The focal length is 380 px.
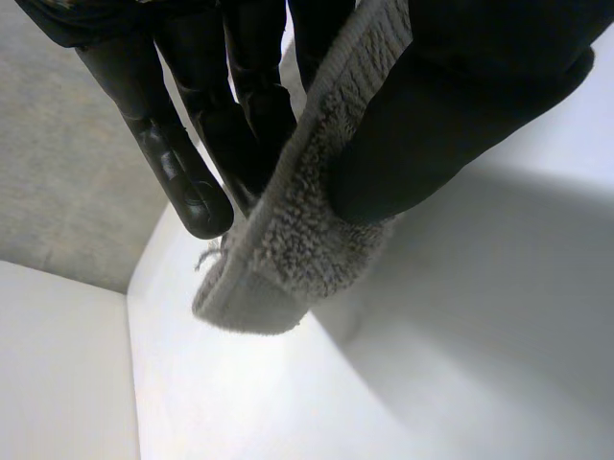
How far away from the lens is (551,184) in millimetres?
143

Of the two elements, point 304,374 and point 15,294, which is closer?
point 304,374

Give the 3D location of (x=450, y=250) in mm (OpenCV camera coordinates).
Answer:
(64, 8, 168)

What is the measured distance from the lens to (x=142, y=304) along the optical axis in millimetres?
574

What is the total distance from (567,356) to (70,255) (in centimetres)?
73.2

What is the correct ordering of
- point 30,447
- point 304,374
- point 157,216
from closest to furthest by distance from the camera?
point 304,374 < point 30,447 < point 157,216

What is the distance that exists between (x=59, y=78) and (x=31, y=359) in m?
0.411

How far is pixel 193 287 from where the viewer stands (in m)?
0.422

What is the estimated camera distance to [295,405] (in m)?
0.212

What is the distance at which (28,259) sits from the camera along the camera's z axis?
0.628 m

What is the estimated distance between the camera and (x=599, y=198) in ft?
0.423

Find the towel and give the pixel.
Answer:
(279,259)

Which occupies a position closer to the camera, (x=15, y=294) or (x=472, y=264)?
(x=472, y=264)

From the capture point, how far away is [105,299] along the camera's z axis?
64.3cm

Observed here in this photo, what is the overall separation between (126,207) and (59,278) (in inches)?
6.34

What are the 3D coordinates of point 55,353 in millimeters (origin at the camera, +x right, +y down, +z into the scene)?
(-315, 150, 464)

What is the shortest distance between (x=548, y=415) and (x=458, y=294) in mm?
52

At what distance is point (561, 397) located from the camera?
4.58 inches
